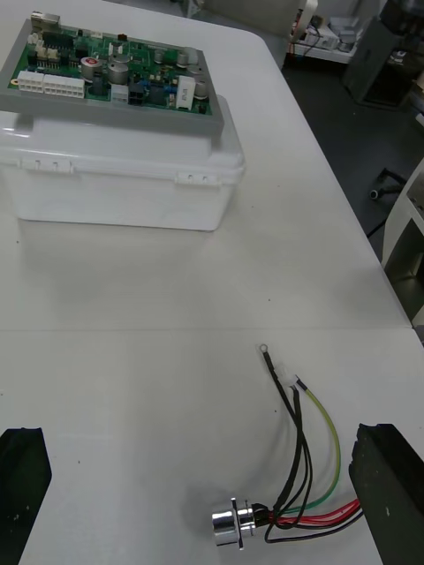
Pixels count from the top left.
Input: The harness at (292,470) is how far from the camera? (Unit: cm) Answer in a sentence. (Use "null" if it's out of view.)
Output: It's 29.8 centimeters away.
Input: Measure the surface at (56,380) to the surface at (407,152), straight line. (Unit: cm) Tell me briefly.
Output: About 262.1 centimeters, straight-line.
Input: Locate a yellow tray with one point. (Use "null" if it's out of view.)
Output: null
